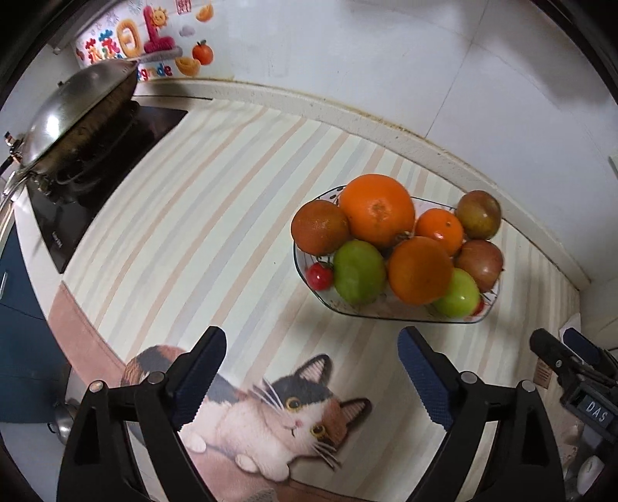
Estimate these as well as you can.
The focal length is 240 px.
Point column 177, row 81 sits 368 millimetres from the camera.
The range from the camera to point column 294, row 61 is 274 millimetres.
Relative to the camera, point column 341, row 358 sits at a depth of 232 millimetres.
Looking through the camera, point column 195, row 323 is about 235 millimetres away.
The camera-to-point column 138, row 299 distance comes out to 238 millimetres.
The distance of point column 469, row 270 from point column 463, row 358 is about 112 millimetres.
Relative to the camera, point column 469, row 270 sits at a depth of 224 millimetres.
